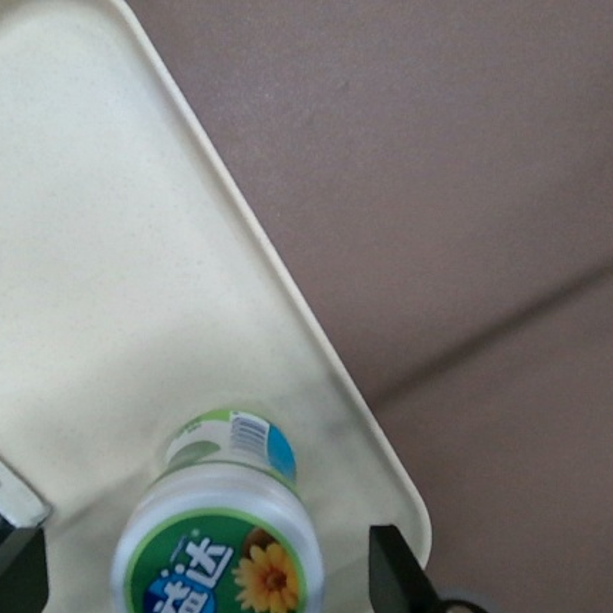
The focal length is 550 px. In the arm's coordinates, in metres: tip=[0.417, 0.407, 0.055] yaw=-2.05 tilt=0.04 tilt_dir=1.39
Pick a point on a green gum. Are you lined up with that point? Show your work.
Green gum: at (217, 572)
Going straight down, the gripper lands at: (212, 531)
Error right in the picture ≈ 0.004 m
Error up in the picture ≈ 0.000 m
Picture right, in the arm's axes = (cos(yaw), sin(yaw)) = (cos(-2.05), sin(-2.05)) = (-0.461, -0.887)
Picture up, in the arm's axes = (-sin(yaw), cos(yaw)) = (0.887, -0.461)
Move = error right * picture right + error up * picture up = 0.004 * (-0.461, -0.887) + 0.000 * (0.887, -0.461) = (-0.002, -0.004) m
New position = tip + move = (0.417, 0.407) + (-0.002, -0.004) = (0.415, 0.403) m
Distance to move = sqrt((-0.002)^2 + (-0.004)^2) = 0.004 m
Lined up (within 0.02 m)? 0.004 < 0.02, so yes
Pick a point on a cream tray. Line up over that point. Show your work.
Cream tray: at (100, 285)
Going straight down, the gripper lands at: (212, 531)
Error right in the picture ≈ -0.047 m
Error up in the picture ≈ 0.068 m
Picture right, in the arm's axes = (cos(yaw), sin(yaw)) = (cos(-2.05), sin(-2.05)) = (-0.461, -0.887)
Picture up, in the arm's axes = (-sin(yaw), cos(yaw)) = (0.887, -0.461)
Move = error right * picture right + error up * picture up = -0.047 * (-0.461, -0.887) + 0.068 * (0.887, -0.461) = (0.082, 0.010) m
New position = tip + move = (0.417, 0.407) + (0.082, 0.010) = (0.499, 0.417) m
Distance to move = sqrt(0.082^2 + 0.010^2) = 0.083 m
Lined up to begin with (within 0.02 m)? 0.083 >= 0.02, so no
